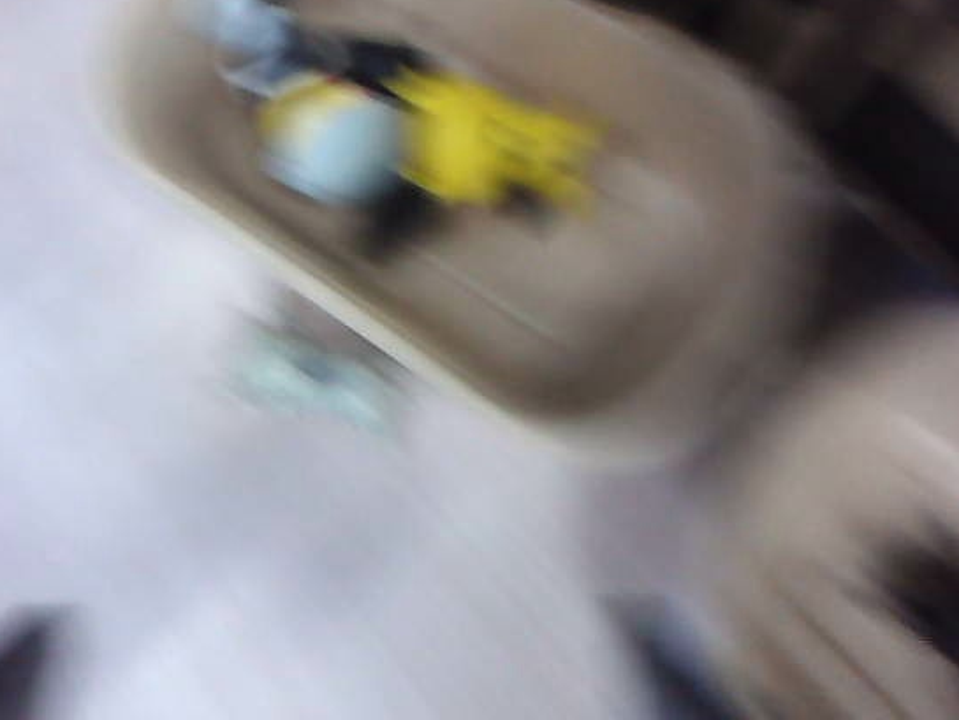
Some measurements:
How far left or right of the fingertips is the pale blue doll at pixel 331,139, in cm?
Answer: Left: 2.0 cm
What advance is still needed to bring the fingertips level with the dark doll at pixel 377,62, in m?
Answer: 0.172 m
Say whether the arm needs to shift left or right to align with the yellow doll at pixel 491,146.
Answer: Right
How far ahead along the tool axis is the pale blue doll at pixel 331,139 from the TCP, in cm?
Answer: 15.4 cm
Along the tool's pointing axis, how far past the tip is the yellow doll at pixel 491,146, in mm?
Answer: 153 mm
